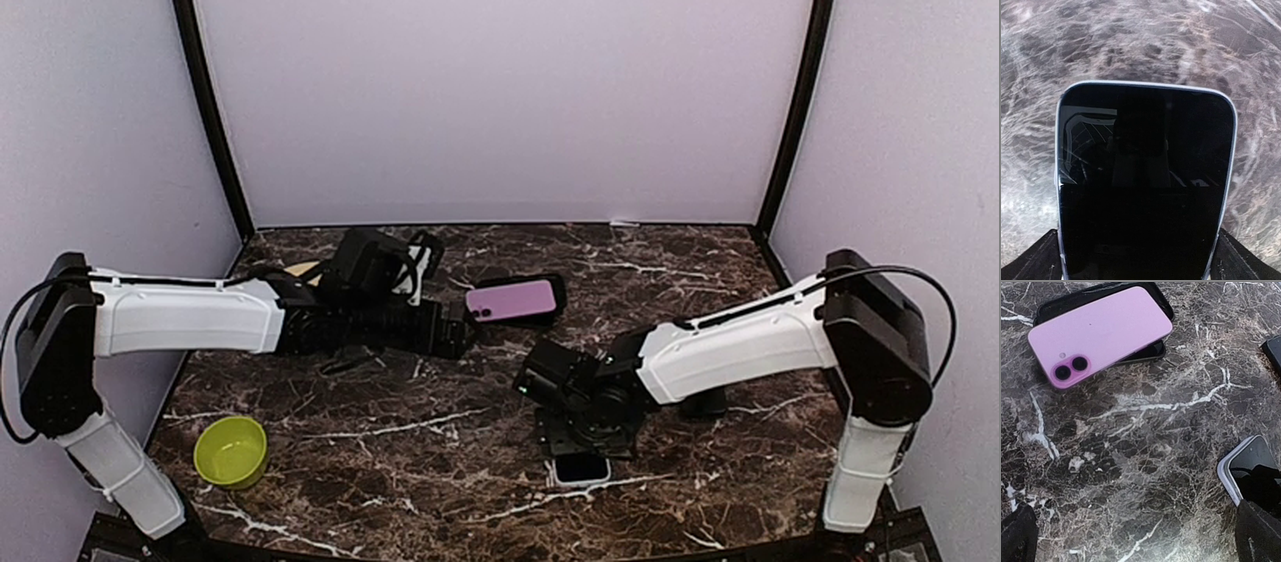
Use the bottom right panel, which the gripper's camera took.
Homework: given the wrist camera view, must the robot's hand move up or down to point directly at the pink phone at pixel x=1099, y=334?
up
Estimate how far the pink phone at pixel x=1099, y=334 sits to the left or right of the gripper tips. (Unit: m) Number only. Count right as positive.
-0.035
